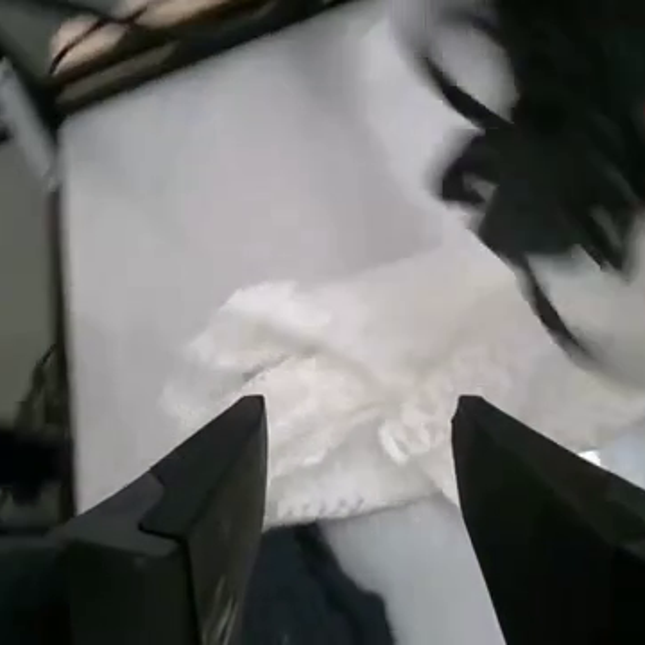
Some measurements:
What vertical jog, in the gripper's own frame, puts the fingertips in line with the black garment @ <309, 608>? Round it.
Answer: down by 29 centimetres
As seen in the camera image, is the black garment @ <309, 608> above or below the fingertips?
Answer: below
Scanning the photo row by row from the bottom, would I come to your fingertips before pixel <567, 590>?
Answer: no
